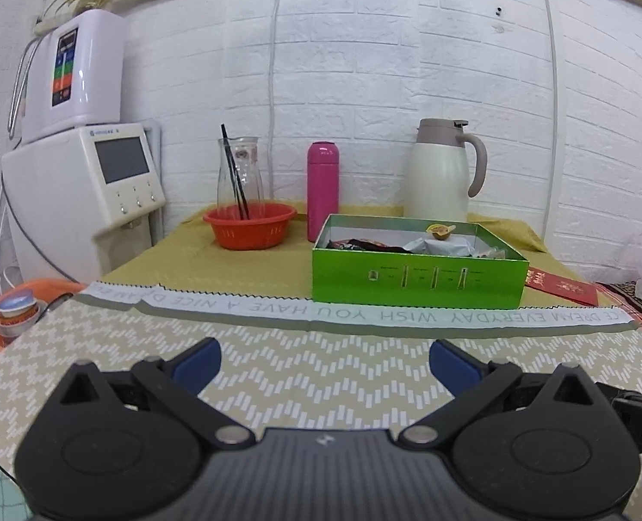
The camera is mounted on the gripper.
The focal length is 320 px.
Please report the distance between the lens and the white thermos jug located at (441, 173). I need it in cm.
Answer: Roughly 53.0 cm.
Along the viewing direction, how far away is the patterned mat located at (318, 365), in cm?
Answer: Roughly 27.8 cm.
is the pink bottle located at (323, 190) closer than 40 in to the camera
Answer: Yes.
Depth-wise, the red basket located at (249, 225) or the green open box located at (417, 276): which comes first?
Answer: The green open box.
